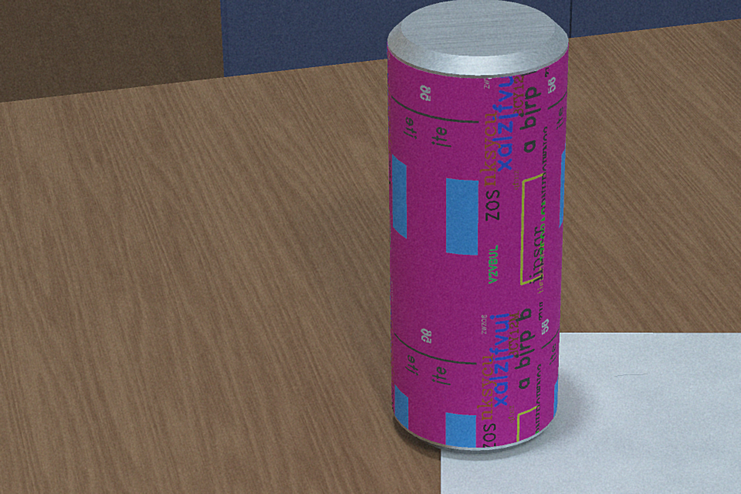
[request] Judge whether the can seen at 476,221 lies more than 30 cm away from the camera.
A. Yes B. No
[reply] A. Yes
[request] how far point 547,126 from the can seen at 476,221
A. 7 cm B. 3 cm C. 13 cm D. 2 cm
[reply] B. 3 cm
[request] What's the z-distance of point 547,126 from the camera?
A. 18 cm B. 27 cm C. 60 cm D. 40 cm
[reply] C. 60 cm
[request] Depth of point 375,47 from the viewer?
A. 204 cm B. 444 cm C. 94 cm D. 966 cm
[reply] A. 204 cm
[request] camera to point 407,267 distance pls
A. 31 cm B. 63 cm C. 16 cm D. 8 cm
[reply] B. 63 cm
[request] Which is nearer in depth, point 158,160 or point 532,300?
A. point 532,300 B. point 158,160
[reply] A. point 532,300
